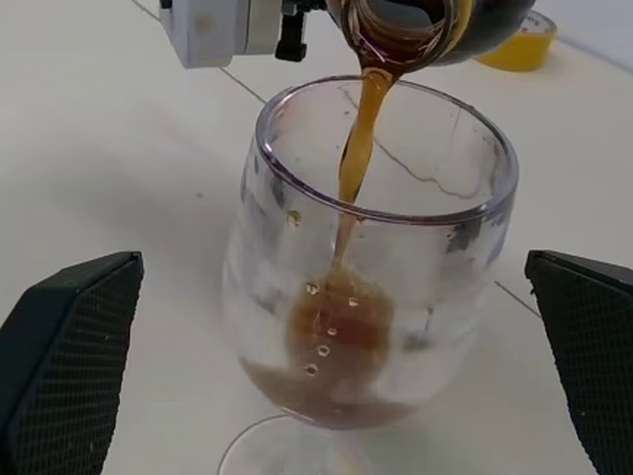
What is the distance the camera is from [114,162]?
0.390 meters

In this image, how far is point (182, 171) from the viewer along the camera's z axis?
0.395 meters

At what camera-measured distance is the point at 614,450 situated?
82mm

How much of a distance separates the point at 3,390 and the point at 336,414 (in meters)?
0.119

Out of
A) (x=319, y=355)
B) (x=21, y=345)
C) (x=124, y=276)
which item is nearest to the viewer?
(x=21, y=345)

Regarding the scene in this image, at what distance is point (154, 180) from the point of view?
15.10 inches

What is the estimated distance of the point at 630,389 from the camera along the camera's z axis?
0.256 ft

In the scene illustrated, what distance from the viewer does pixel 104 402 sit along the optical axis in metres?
0.082

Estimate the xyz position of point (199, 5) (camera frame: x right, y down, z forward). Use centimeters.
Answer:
(-3.5, -6.9, 16.7)

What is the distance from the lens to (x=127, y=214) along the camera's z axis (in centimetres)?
35.5

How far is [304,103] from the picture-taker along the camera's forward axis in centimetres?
15.6

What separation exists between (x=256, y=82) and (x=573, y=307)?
17.53 inches

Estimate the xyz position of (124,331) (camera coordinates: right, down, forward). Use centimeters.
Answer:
(-3.2, 1.6, 9.5)

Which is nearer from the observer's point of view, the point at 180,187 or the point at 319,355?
the point at 319,355

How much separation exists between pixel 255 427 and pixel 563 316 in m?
0.199

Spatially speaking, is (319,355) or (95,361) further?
(319,355)

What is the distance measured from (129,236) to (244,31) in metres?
0.200

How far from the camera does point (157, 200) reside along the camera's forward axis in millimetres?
369

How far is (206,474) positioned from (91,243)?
0.156m

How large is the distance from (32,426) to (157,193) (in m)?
0.327

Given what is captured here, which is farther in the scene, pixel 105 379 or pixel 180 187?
pixel 180 187

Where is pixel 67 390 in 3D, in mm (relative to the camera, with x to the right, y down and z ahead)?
(-30, 19, 68)

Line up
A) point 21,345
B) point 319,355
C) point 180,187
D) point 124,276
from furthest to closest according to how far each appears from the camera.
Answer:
point 180,187
point 319,355
point 124,276
point 21,345
